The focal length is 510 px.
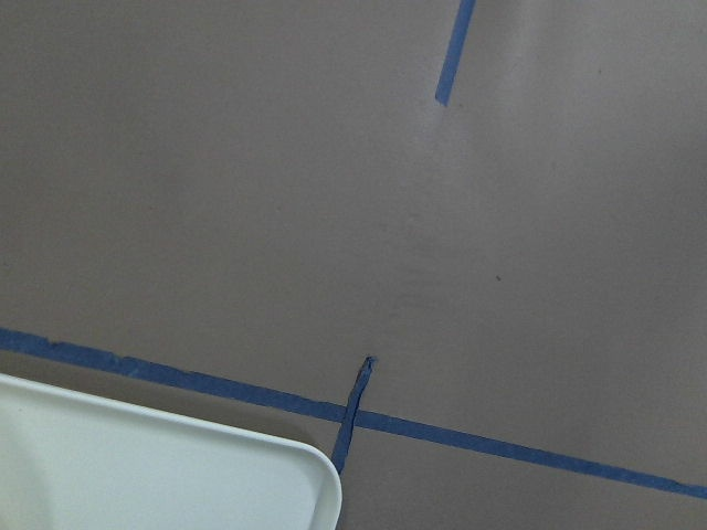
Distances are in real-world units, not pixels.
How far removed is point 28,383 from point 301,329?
0.448 feet

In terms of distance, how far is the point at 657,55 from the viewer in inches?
16.03

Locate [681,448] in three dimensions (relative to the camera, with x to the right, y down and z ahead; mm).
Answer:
(264, 146, 413)

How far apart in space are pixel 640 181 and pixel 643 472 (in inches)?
8.89

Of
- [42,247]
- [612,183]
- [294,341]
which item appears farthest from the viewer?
[612,183]

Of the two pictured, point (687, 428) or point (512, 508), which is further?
point (687, 428)

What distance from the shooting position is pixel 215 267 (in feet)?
0.922

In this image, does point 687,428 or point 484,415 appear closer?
point 484,415

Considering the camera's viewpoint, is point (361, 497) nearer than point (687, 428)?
Yes

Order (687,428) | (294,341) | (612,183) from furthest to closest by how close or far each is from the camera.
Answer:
(687,428), (612,183), (294,341)

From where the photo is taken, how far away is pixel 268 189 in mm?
292

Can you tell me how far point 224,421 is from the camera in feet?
0.924

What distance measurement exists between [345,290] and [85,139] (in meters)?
0.160

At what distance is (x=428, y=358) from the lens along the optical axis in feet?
1.078

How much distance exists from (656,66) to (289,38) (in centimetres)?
29.9

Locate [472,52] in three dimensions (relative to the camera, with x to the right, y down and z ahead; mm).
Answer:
(79, -144, 343)

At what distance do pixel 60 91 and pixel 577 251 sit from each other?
13.38 inches

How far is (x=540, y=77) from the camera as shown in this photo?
1.193ft

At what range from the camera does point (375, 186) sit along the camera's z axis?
0.316m

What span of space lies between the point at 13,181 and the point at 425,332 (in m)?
0.240

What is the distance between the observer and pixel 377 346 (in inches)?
12.43

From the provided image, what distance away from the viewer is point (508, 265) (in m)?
0.352

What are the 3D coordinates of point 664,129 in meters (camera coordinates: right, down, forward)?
(0.248, -0.111, 0.409)
